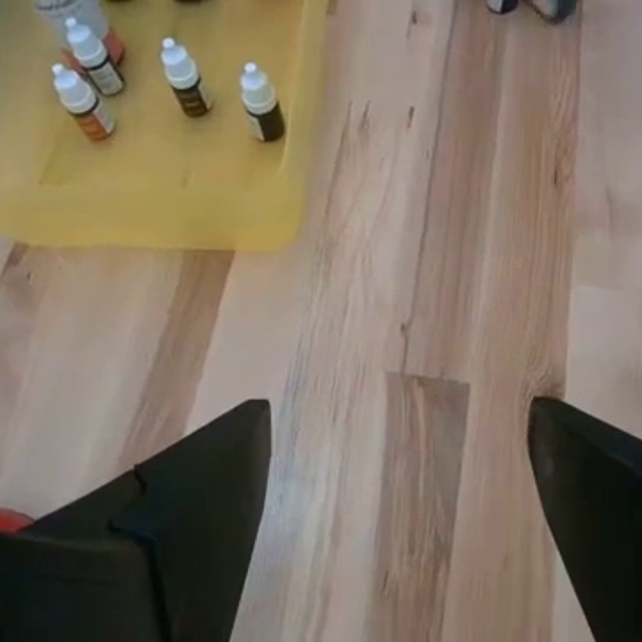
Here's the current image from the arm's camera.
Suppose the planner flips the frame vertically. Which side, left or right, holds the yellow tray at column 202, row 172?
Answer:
left
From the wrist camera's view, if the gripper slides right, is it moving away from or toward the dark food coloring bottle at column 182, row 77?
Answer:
away from
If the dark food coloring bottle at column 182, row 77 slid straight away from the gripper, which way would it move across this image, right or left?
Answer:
left
